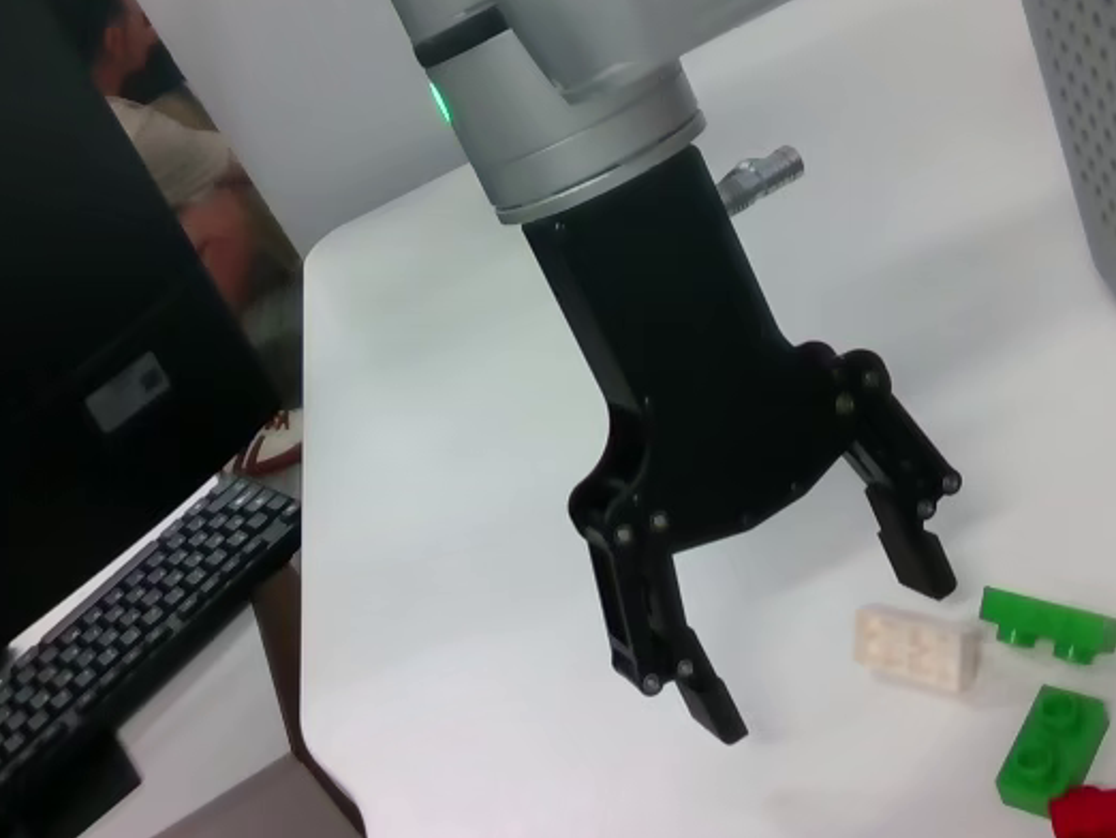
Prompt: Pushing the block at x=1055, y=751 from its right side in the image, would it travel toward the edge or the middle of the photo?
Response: The middle

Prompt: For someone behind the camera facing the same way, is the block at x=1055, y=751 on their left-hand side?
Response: No

